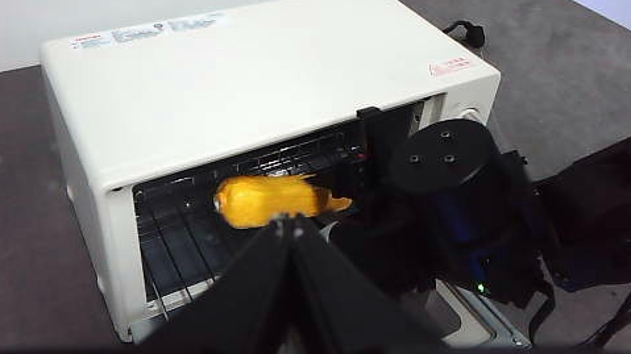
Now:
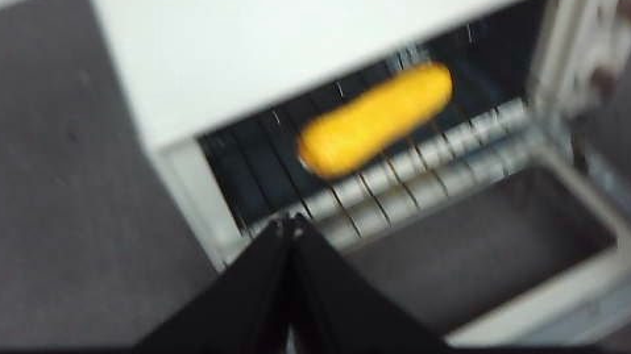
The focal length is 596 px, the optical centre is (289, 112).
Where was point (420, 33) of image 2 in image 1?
[321, 122]
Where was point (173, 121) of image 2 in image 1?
[118, 170]
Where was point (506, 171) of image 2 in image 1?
hidden
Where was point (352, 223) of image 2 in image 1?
hidden
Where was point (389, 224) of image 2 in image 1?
hidden
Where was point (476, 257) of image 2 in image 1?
hidden
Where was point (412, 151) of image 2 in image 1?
hidden
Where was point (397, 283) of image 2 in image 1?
hidden
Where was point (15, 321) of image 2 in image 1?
out of view
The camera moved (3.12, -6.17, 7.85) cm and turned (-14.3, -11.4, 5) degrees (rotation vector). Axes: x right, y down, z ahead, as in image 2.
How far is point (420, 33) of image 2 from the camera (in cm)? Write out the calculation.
Same point in image 1: (321, 122)
Lens distortion: small
With the camera's turn undone = (321, 122) rotated by (14.3, 11.4, -5) degrees = (440, -40)
Parallax in y = -40 − 33 = -73 px
Pixels from centre = -40 − 112 = -152 px
Depth = (focal length × move down − pixels from centre × move ahead) ÷ parallax = (596 × (-6.17) − (-152) × 7.85) ÷ (-73) = (-3677.32 − (-1193.2)) ÷ (-73) = -2484.12 ÷ (-73) = 34.0 cm
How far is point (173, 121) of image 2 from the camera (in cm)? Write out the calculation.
Same point in image 1: (118, 170)
Lens distortion: small
With the camera's turn undone = (118, 170) rotated by (14.3, 11.4, -5) degrees = (240, 30)
Parallax in y = 30 − 121 = -91 px
Pixels from centre = 30 − 112 = -82 px
Depth = (focal length × move down − pixels from centre × move ahead) ÷ parallax = (596 × (-6.17) − (-82) × 7.85) ÷ (-91) = (-3677.32 − (-643.7)) ÷ (-91) = -3033.62 ÷ (-91) = 33.3 cm
